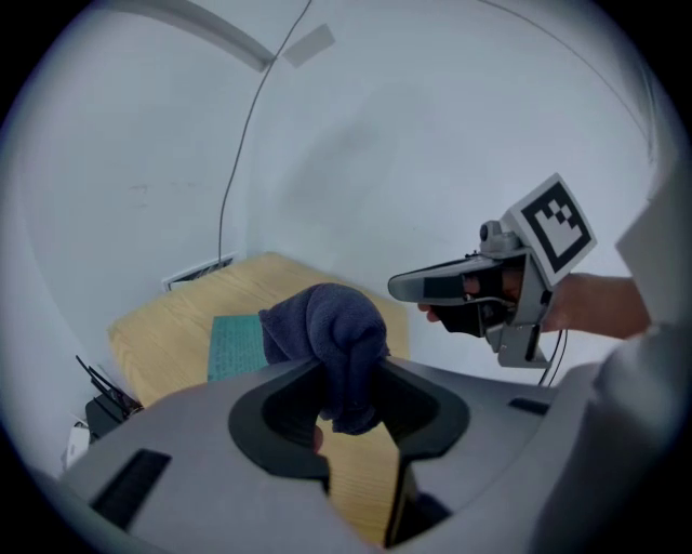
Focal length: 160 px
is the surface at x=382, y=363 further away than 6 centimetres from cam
Yes
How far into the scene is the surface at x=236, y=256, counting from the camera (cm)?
63.9 centimetres
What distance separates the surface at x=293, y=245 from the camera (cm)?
64.9 centimetres
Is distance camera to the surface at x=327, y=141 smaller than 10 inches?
No
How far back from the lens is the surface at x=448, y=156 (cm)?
37.8 centimetres
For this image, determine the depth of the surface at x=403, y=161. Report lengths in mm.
426 millimetres
